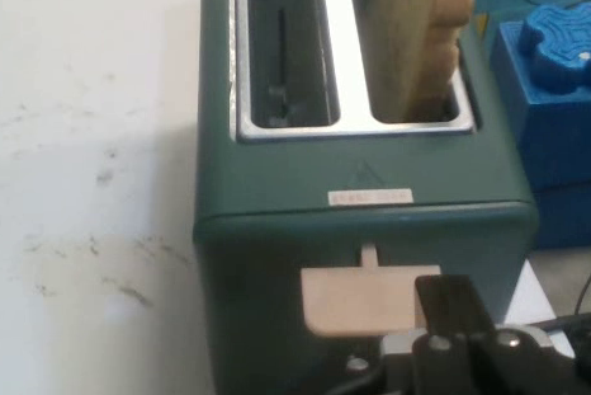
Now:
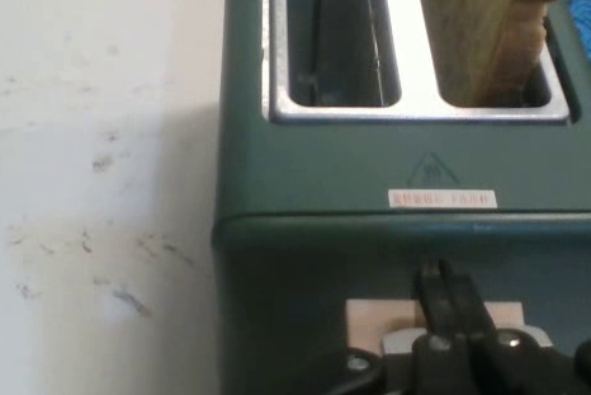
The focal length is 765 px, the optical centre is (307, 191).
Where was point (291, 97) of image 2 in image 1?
[252, 120]
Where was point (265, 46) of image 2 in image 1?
[232, 79]
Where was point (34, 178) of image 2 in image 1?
[46, 193]
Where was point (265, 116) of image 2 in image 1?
[232, 137]
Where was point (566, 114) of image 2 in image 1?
[471, 125]
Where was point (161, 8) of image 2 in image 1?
[151, 36]
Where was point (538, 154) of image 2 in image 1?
[447, 158]
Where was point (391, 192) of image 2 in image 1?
[330, 193]
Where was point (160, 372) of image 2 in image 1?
[161, 354]
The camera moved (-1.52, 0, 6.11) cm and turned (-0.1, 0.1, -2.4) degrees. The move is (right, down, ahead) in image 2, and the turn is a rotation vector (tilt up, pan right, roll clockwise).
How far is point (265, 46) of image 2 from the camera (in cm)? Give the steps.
Same point in image 1: (232, 79)
Lens distortion: small
Without the rotation = (232, 79) rotated by (0.1, -0.1, 2.4) degrees = (235, 75)
Shift in x = 235 − 265 = -30 px
Pixels from centre = 235 − 307 = -72 px
Depth = (focal length × move right − pixels from centre × move ahead) / shift = (765 × (-1.52) − (-72) × 6.11) / (-30) = (-1162.8 − (-439.92)) / (-30) = -722.88 / (-30) = 24.1 cm
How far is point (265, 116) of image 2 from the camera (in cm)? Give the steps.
Same point in image 1: (232, 137)
Lens distortion: small
Without the rotation = (232, 137) rotated by (0.1, -0.1, 2.4) degrees = (233, 133)
Shift in x = 233 − 265 = -32 px
Pixels from centre = 233 − 307 = -74 px
Depth = (focal length × move right − pixels from centre × move ahead) / shift = (765 × (-1.52) − (-74) × 6.11) / (-32) = (-1162.8 − (-452.14)) / (-32) = -710.66 / (-32) = 22.2 cm
